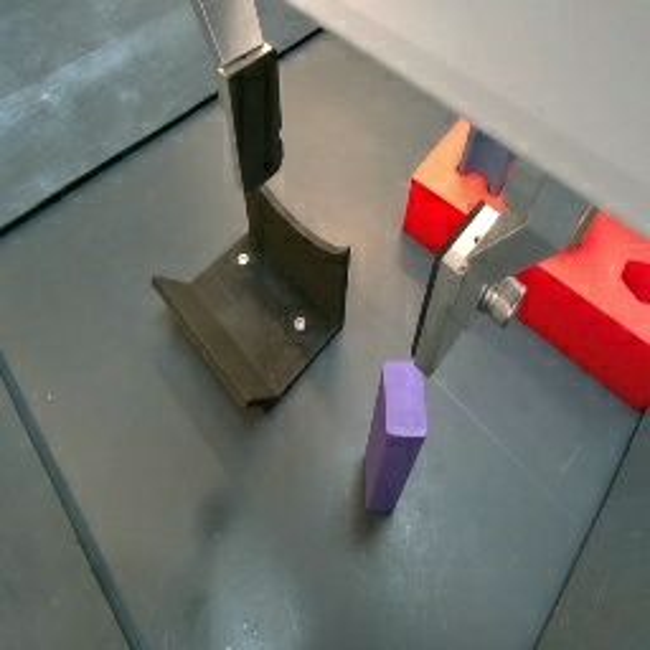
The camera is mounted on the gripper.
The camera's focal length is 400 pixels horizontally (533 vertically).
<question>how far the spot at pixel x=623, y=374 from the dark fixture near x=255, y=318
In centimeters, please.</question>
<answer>approx. 29.5 centimeters</answer>
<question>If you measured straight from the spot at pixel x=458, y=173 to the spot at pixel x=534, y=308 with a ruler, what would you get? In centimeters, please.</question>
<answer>approx. 11.0 centimeters</answer>
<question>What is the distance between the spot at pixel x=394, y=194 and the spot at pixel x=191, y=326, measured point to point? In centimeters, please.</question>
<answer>approx. 23.6 centimeters</answer>
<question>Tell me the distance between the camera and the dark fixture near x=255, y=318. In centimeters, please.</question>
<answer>approx. 34.0 centimeters</answer>
